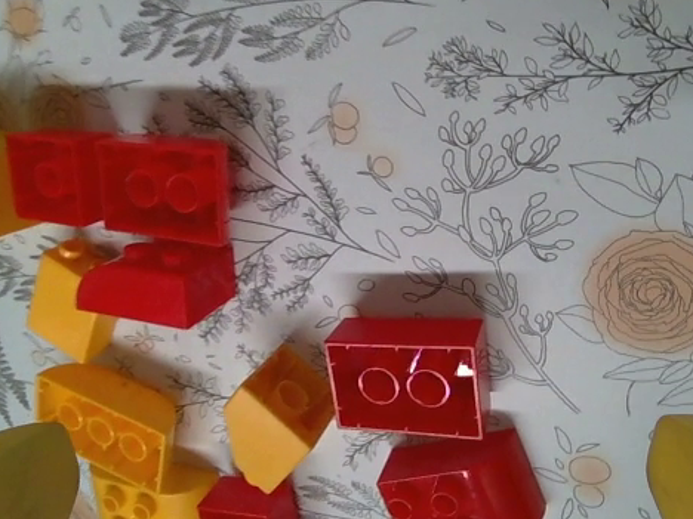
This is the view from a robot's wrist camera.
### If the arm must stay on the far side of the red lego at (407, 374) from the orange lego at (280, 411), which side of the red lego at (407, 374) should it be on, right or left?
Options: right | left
right

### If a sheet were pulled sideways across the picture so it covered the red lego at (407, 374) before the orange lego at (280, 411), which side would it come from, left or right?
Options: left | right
right

